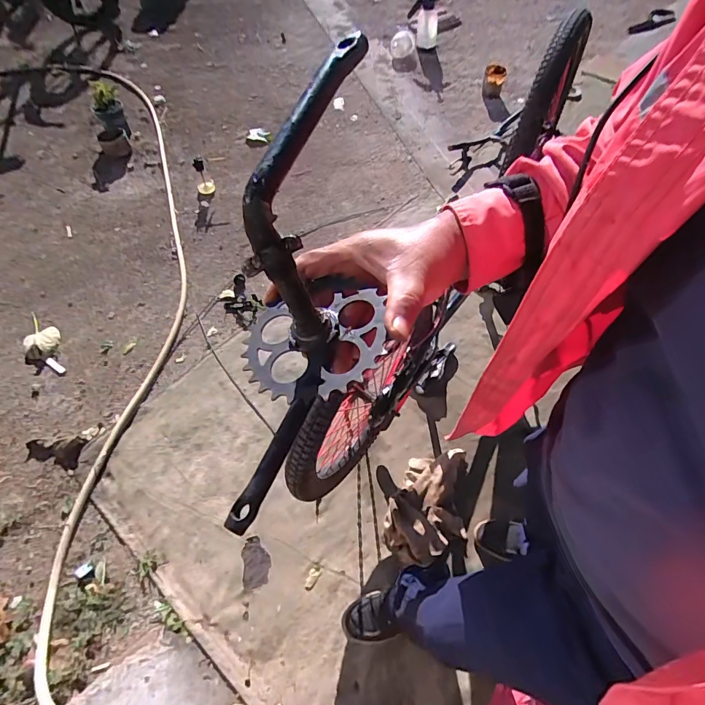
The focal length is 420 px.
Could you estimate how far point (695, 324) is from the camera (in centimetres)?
19.4

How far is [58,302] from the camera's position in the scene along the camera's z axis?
173.0cm

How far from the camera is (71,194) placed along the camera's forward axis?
6.876 feet

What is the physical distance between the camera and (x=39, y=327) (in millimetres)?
1634

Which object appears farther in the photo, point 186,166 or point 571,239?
point 186,166

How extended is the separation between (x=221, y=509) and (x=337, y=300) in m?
1.080

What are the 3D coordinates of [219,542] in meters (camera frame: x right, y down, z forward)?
(-0.359, 0.515, 1.152)

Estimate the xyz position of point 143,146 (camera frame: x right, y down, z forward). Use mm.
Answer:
(-1110, -1097, 2309)

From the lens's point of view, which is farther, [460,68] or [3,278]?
[460,68]

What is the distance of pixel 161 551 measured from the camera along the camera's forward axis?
1.168 metres

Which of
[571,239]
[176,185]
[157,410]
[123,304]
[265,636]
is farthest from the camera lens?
[176,185]

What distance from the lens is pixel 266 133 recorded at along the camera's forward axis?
7.736ft

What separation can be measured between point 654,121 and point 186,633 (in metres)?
1.281

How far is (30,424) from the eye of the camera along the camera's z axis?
139.9 cm

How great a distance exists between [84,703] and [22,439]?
80.3cm

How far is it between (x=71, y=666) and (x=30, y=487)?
516mm

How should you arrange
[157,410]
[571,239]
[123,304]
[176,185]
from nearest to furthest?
[571,239]
[157,410]
[123,304]
[176,185]

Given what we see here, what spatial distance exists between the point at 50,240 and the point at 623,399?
88.53 inches

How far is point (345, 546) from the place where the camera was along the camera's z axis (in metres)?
1.158

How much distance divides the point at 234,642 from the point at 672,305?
119.1 cm

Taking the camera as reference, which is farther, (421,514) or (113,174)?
(113,174)

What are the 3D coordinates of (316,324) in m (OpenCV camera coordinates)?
(-0.024, -0.019, 0.287)

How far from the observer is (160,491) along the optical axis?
4.104ft
